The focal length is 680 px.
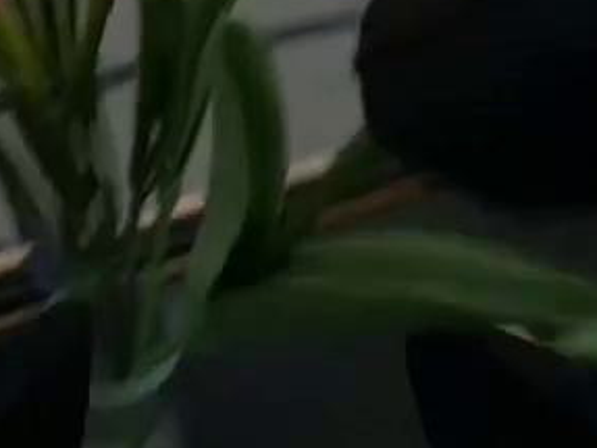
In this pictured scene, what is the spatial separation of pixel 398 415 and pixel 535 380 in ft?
0.974

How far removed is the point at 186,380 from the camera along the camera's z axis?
0.353 meters

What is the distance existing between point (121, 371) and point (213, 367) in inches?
5.85

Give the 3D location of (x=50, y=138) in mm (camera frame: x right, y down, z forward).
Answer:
(-60, -21, 156)

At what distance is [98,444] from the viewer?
246 millimetres

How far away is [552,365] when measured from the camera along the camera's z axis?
8.5 centimetres

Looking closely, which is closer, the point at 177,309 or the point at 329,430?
the point at 177,309

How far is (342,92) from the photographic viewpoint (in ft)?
5.902

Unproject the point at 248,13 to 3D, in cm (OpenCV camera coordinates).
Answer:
(-14.7, -60.9, 194.6)

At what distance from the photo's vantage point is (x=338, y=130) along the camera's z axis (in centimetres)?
170.8

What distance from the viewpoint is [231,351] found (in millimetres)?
368

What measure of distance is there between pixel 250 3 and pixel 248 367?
1776 mm

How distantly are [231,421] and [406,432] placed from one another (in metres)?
0.090

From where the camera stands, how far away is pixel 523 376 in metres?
0.081

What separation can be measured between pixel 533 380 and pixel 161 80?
0.109 m

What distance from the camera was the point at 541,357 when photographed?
89 millimetres

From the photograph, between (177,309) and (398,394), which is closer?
(177,309)

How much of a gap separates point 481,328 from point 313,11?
199.9 centimetres

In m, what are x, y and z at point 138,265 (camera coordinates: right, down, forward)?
(-0.048, 0.013, 0.198)

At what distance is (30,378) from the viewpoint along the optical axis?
0.244 feet
